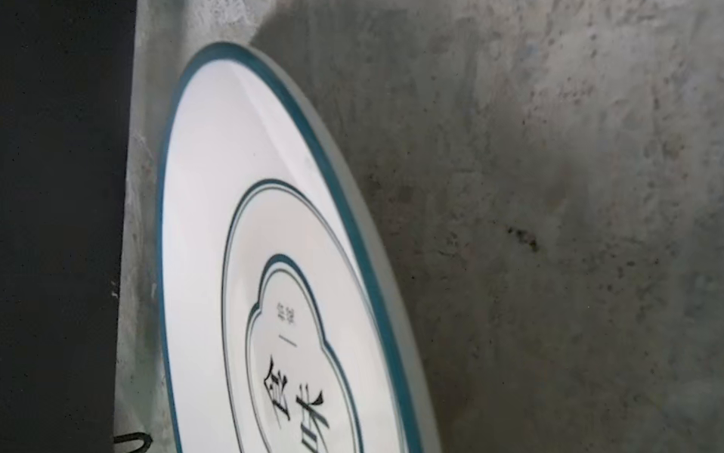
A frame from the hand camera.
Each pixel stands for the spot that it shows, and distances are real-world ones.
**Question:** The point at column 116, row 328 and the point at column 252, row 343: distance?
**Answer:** 10.7cm

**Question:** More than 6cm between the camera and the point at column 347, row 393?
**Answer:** Yep

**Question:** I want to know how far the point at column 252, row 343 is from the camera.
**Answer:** 18.4cm

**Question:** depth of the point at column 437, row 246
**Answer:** 13.0cm

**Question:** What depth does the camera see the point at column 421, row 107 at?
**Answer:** 13.1cm

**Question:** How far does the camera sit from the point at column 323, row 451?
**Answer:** 14.8cm

